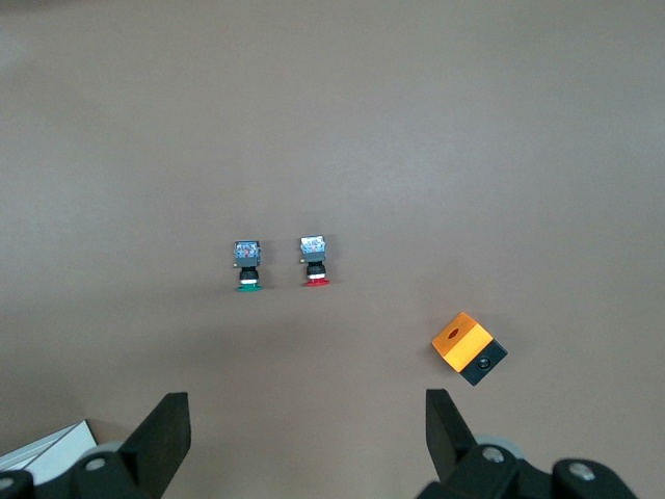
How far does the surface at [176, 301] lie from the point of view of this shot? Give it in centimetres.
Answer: The surface at [176, 301] sits about 64.7 centimetres away.
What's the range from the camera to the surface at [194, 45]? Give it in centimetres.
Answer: Roughly 61.0 centimetres from the viewpoint.
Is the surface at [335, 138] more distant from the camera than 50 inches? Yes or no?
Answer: No.
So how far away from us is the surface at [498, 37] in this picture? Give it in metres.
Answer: The depth is 0.606 metres.
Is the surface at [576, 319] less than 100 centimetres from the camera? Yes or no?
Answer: Yes.
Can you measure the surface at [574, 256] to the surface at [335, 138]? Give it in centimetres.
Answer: The distance is about 42.3 centimetres.
